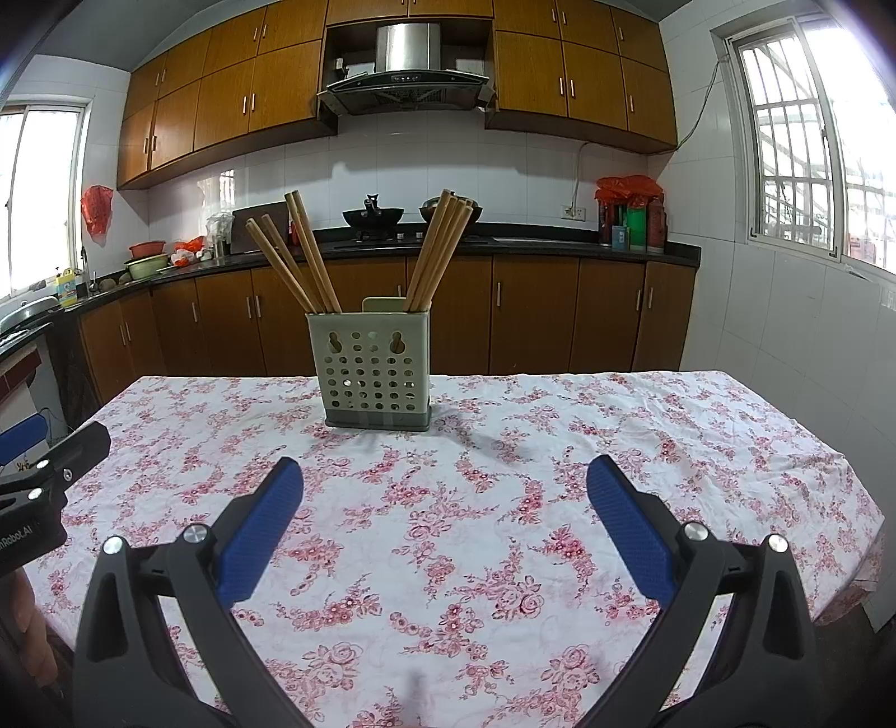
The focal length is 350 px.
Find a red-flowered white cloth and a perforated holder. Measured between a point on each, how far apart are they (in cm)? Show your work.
Red-flowered white cloth: pixel (446, 577), depth ≈ 21.6 cm
Perforated holder: pixel (371, 357), depth ≈ 36.3 cm
Offset in the image plane ≈ 18.1 cm
Depth offset = 36.3 - 21.6 = 14.7 cm
Total distance = √(offset in the image plane² + depth offset²) = √(18.1² + 14.7²) = 23.3 cm
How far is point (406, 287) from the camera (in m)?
1.50
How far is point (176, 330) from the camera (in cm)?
149.5
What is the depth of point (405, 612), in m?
0.19
